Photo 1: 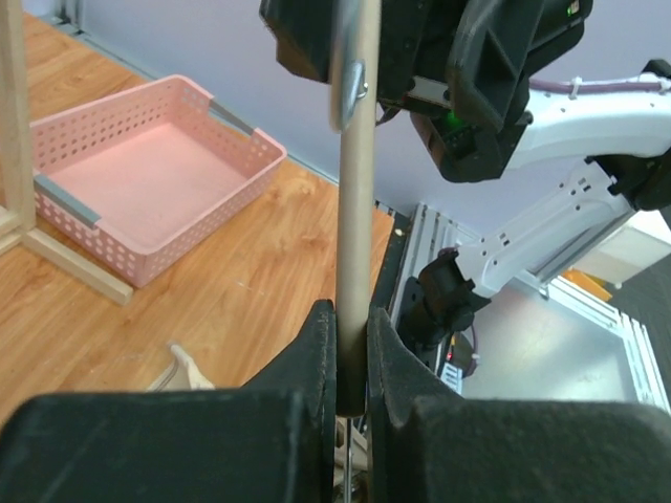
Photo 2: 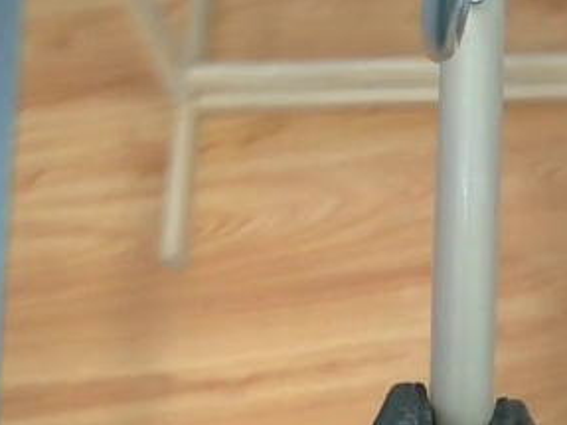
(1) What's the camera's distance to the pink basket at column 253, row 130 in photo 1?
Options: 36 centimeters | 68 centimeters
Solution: 68 centimeters
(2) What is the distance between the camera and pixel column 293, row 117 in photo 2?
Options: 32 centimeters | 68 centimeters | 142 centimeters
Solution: 68 centimeters
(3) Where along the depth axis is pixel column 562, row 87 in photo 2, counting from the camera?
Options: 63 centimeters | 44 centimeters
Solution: 63 centimeters
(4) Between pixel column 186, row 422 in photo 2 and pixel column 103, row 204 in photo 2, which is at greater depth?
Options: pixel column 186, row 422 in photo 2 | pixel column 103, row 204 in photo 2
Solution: pixel column 103, row 204 in photo 2
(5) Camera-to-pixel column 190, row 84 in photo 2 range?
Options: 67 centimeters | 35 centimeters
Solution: 67 centimeters
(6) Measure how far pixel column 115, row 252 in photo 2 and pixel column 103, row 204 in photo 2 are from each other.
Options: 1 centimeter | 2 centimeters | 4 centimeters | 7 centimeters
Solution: 4 centimeters
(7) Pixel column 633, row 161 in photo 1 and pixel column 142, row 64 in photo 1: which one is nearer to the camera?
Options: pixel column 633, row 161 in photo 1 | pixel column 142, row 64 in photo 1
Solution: pixel column 633, row 161 in photo 1
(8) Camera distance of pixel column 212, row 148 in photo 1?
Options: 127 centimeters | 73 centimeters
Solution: 73 centimeters
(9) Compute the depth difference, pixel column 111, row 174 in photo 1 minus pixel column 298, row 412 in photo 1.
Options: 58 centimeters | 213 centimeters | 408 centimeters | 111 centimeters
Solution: 58 centimeters
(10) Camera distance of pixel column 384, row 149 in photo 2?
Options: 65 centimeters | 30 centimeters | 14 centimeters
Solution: 65 centimeters
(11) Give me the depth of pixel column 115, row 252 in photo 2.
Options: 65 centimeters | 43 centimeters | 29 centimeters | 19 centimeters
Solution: 65 centimeters
